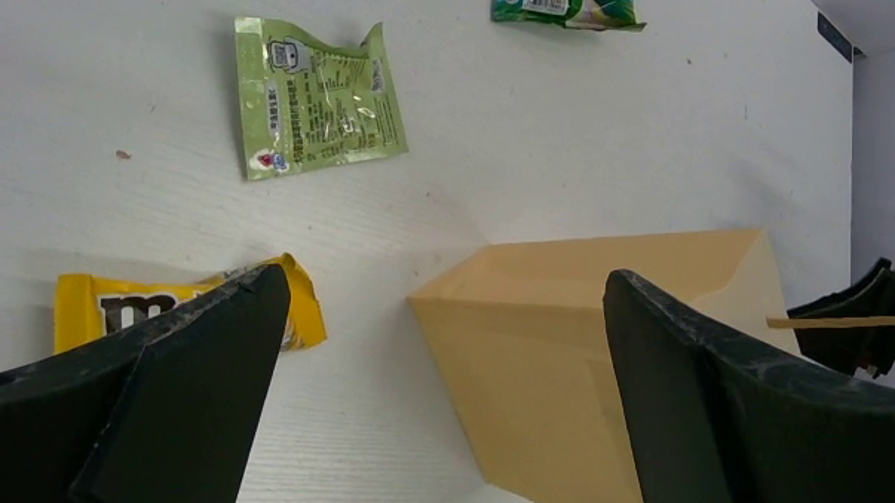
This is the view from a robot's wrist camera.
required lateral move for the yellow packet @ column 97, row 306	left
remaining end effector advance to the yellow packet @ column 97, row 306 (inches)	2
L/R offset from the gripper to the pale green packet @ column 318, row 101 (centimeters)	left by 8
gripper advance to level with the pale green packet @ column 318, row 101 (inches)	8
